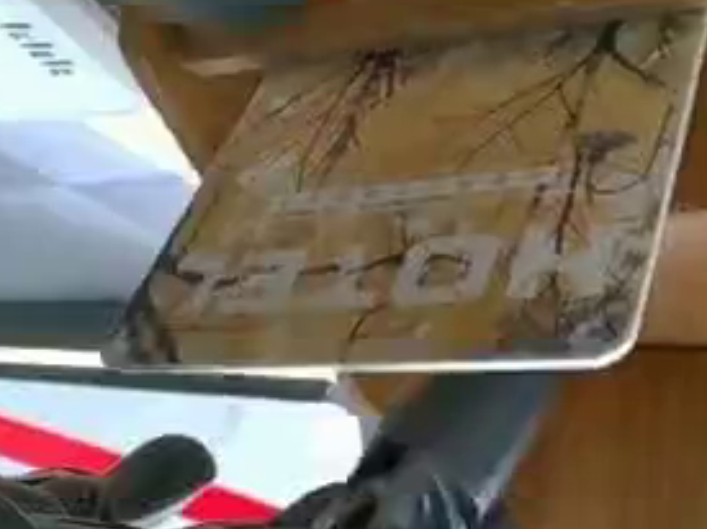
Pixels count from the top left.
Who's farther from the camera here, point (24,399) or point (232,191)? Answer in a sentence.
Point (24,399) is farther.
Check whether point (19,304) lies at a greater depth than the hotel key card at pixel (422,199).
Yes.
